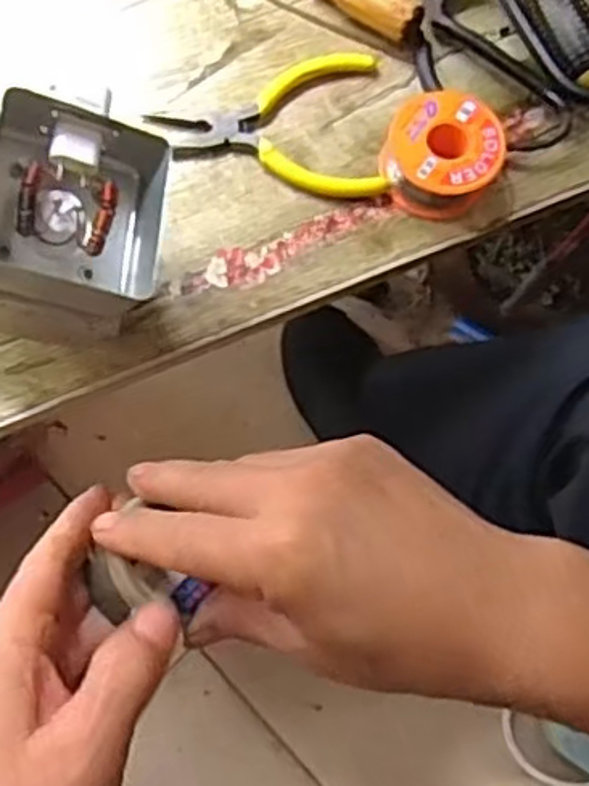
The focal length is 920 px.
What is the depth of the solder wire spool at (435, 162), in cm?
44.5
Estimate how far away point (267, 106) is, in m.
0.458
